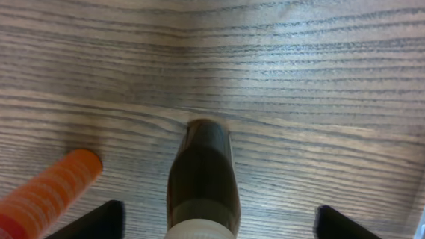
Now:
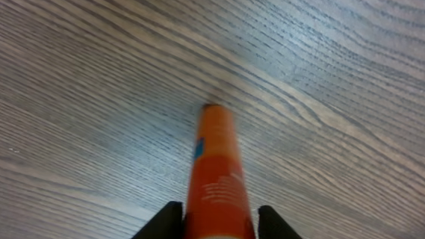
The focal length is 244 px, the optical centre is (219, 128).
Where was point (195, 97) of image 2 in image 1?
[55, 148]
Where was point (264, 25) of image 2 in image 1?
[79, 58]
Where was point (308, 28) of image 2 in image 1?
[120, 43]
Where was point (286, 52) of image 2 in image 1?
[113, 74]
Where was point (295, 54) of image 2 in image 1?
[123, 72]
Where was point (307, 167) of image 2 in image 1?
hidden
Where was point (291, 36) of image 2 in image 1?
[109, 57]
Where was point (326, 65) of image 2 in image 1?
[159, 70]
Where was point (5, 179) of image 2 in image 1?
out of view
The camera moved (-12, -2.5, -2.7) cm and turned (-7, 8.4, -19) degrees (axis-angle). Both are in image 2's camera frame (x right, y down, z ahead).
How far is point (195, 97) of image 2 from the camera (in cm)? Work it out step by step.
Same point in image 1: (55, 148)
Lens distortion: small
Without the rotation = (55, 148) rotated by (7, -8.4, 19) degrees = (3, 51)
Parallax in x = 3 - 195 = -192 px
Pixels from centre = 3 - 219 = -216 px
Depth = (focal length × move right - pixels from centre × move ahead) / parallax = (244 × (-12) - (-216) × (-2.7)) / (-192) = (-2928 - 583.2) / (-192) = -3511.2 / (-192) = 18.3 cm
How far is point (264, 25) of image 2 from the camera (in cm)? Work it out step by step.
Same point in image 1: (79, 58)
Lens distortion: small
Without the rotation = (79, 58) rotated by (7, -8.4, 19) degrees = (59, -40)
Parallax in x = 59 - 264 = -205 px
Pixels from centre = 59 - 219 = -160 px
Depth = (focal length × move right - pixels from centre × move ahead) / parallax = (244 × (-12) - (-160) × (-2.7)) / (-205) = (-2928 - 432) / (-205) = -3360 / (-205) = 16.4 cm
